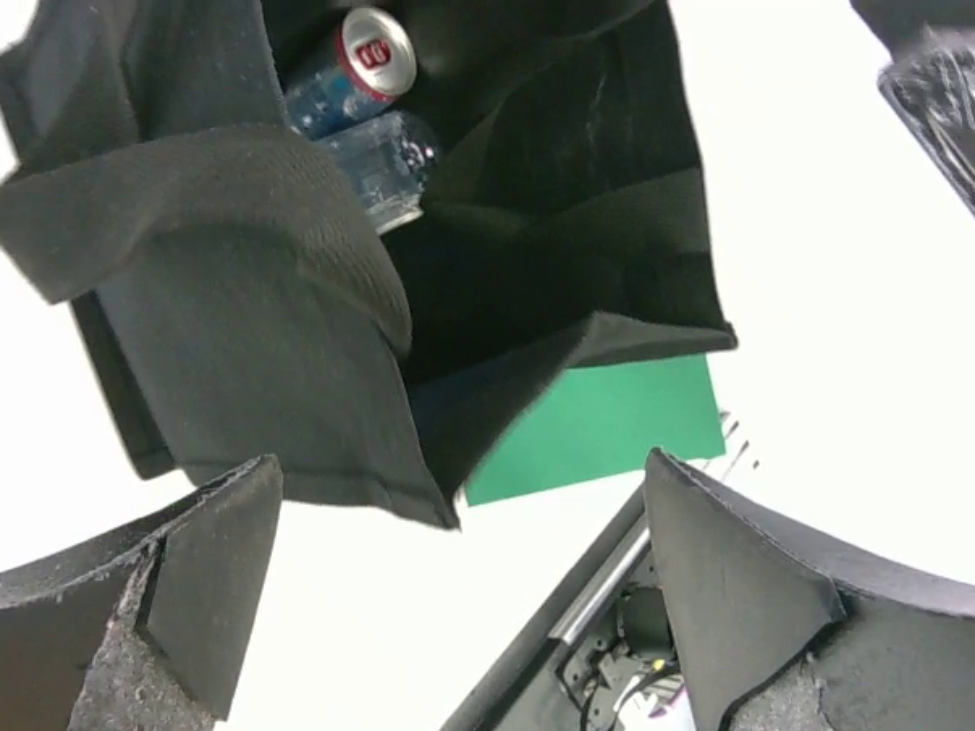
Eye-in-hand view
Q: Compute the distance along the gripper's forward axis from the finger tips to the red-topped can. Answer in cm. Round it. Spell it out.
A: Thirty-one centimetres.
